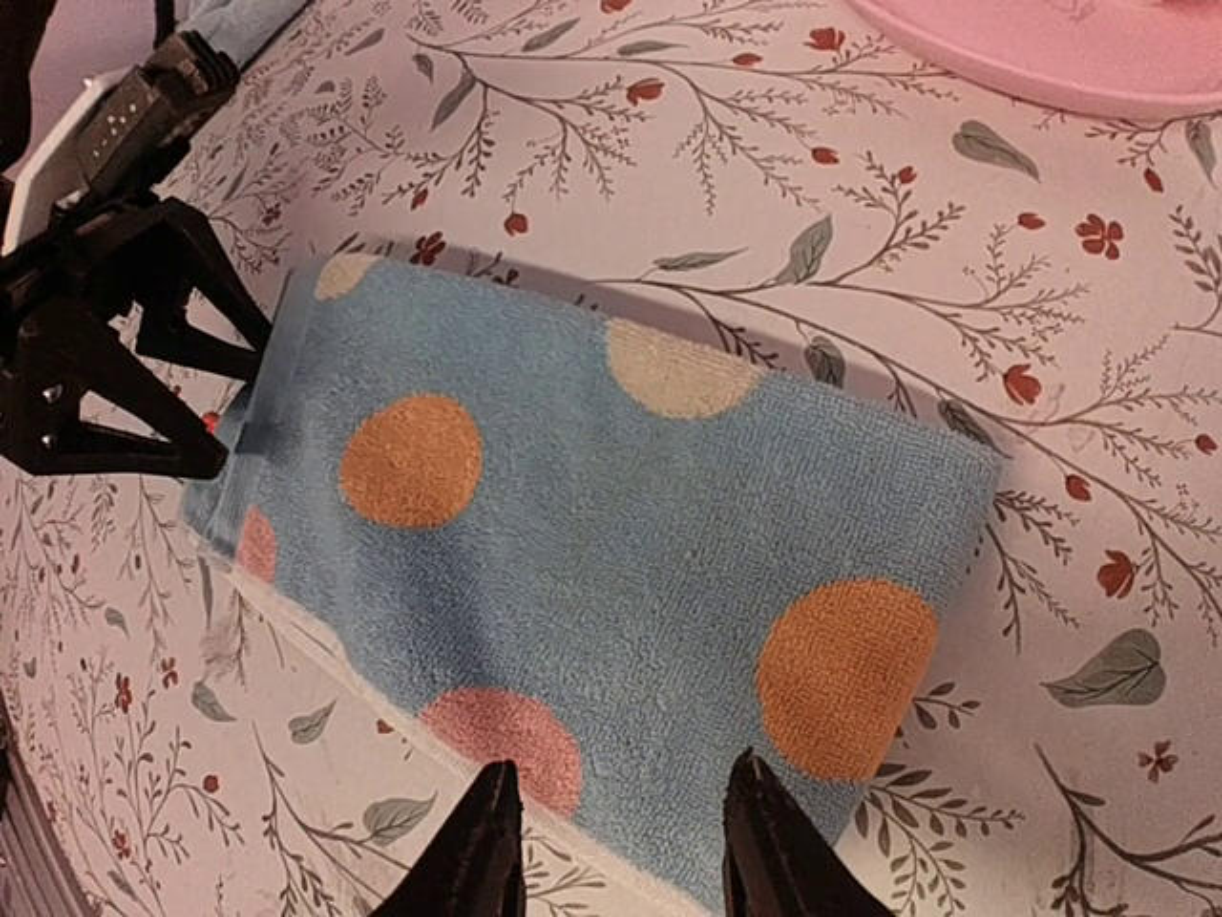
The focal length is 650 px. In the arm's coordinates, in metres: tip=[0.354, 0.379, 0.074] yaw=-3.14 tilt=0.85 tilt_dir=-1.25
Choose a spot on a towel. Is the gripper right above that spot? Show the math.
Towel: pixel (611, 516)
Where the gripper would land: (695, 753)
Offset right in the image ≈ -0.019 m
Offset up in the image ≈ 0.058 m
Image right, in the arm's axes = (cos(yaw), sin(yaw)) = (cos(-3.14), sin(-3.14)) = (-1.000, -0.002)
Image up, in the arm's axes = (-sin(yaw), cos(yaw)) = (0.002, -1.000)
Move = offset right · image right + offset up · image up = -0.019 · (-1.000, -0.002) + 0.058 · (0.002, -1.000) = (0.019, -0.058) m
New position = tip + move = (0.354, 0.379) + (0.019, -0.058) = (0.373, 0.321) m
Distance to move = √(0.019² + (-0.058)²) = 0.061 m
Lined up (within 0.02 m)? 0.061 ≥ 0.02, so no
